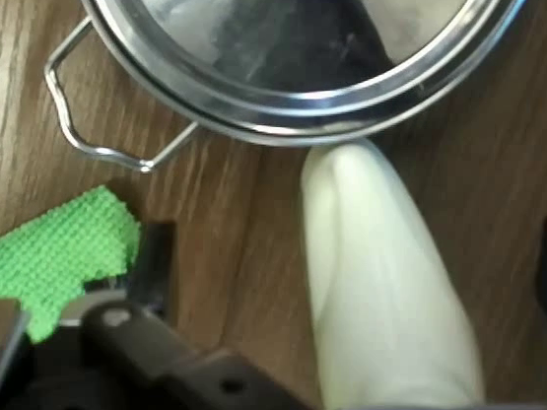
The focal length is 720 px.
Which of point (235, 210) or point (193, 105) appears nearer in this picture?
point (193, 105)

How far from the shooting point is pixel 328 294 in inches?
5.97

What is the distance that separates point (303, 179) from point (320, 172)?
17 mm

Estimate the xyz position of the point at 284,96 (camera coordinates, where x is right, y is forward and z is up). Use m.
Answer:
(0.002, 0.159, 0.024)

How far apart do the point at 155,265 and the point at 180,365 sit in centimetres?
3.7

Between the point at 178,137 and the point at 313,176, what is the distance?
0.134 feet

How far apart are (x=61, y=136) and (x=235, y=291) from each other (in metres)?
0.065

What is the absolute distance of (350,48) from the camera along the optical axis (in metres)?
0.155

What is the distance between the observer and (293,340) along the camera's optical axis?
8.38 inches

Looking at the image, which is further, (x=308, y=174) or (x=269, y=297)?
(x=269, y=297)

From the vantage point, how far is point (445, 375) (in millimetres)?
130

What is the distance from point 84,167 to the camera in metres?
0.199

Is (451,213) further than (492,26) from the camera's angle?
Yes

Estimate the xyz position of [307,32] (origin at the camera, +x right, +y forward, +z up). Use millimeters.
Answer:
(7, 154, 37)

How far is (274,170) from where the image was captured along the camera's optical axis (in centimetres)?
19.9

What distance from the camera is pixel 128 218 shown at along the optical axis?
19.8cm

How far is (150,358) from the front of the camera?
103mm

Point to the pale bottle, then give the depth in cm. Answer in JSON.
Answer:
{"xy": [387, 292], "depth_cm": 14.3}
